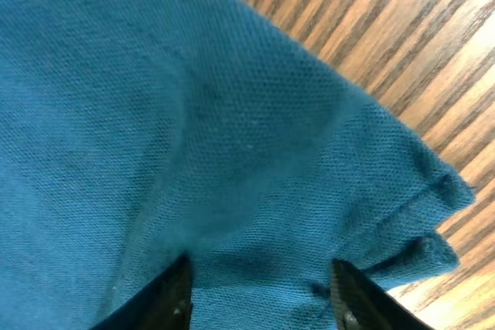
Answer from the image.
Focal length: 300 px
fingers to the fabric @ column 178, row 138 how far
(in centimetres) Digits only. 5.0
